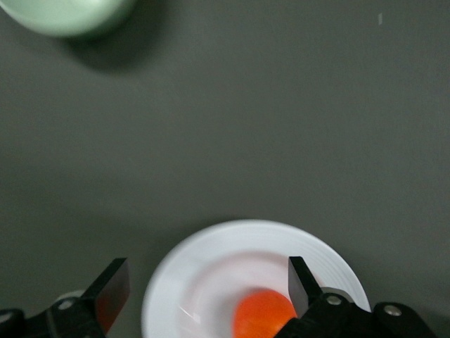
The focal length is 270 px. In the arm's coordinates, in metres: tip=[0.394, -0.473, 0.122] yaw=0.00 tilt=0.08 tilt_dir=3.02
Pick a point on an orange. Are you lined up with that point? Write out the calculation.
Orange: pixel (263, 313)
Going straight down, the gripper lands at: (224, 228)
Error right in the image ≈ 0.037 m
Error up in the image ≈ -0.081 m
Image right, in the arm's axes = (cos(yaw), sin(yaw)) = (cos(0.00), sin(0.00)) = (1.000, 0.000)
Image up, in the arm's axes = (-sin(yaw), cos(yaw)) = (0.000, 1.000)
Move = error right × image right + error up × image up = 0.037 × (1.000, 0.000) + (-0.081) × (0.000, 1.000) = (0.037, -0.081) m
New position = tip + move = (0.394, -0.473) + (0.037, -0.081) = (0.431, -0.554) m
Distance to move = √(0.037² + (-0.081)²) = 0.089 m
Lined up (within 0.02 m)? 0.089 ≥ 0.02, so no
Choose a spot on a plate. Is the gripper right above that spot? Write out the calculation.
Plate: pixel (230, 260)
Going straight down, the gripper lands at: (224, 228)
Error right in the image ≈ 0.005 m
Error up in the image ≈ -0.035 m
Image right, in the arm's axes = (cos(yaw), sin(yaw)) = (cos(0.00), sin(0.00)) = (1.000, 0.000)
Image up, in the arm's axes = (-sin(yaw), cos(yaw)) = (0.000, 1.000)
Move = error right × image right + error up × image up = 0.005 × (1.000, 0.000) + (-0.035) × (0.000, 1.000) = (0.005, -0.035) m
New position = tip + move = (0.394, -0.473) + (0.005, -0.035) = (0.399, -0.508) m
Distance to move = √(0.005² + (-0.035)²) = 0.035 m
Lined up (within 0.02 m)? 0.035 ≥ 0.02, so no
